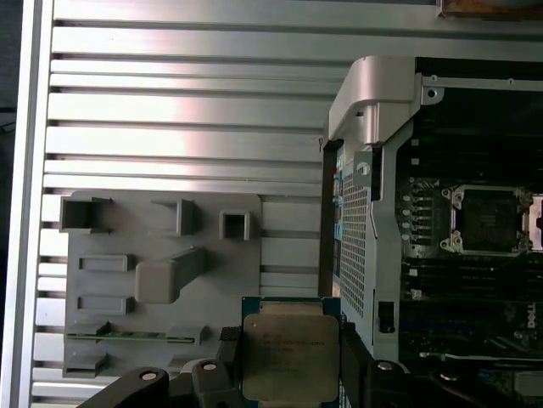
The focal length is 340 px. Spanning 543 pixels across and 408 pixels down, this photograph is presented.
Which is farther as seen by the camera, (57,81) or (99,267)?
(57,81)

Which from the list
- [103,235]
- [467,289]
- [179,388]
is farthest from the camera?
[103,235]

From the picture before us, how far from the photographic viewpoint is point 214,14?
1.295 feet

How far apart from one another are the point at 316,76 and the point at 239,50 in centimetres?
9.5

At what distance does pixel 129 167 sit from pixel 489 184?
15.78 inches

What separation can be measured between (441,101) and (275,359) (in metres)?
0.190

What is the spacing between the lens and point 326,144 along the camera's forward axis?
0.352m

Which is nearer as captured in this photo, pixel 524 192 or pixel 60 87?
pixel 524 192

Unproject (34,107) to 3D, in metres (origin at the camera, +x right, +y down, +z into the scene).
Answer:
(-0.281, -0.119, 0.397)

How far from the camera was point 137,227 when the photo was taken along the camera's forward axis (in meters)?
0.380

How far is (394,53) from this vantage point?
0.390 metres

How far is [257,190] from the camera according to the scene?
386 mm

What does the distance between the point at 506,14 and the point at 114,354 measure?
59.2 centimetres

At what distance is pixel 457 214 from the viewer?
1.175 ft

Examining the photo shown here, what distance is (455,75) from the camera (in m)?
0.216

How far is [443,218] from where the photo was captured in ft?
1.179

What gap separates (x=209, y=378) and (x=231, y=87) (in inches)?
13.72

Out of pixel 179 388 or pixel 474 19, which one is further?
pixel 474 19

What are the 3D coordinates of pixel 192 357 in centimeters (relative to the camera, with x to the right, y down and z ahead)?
(-8.6, 16.6, 37.2)

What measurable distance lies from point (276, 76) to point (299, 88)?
0.101 ft

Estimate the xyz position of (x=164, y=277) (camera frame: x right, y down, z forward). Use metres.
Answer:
(-0.075, 0.049, 0.238)

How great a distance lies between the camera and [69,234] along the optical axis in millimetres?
381

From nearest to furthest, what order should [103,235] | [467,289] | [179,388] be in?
[179,388], [467,289], [103,235]
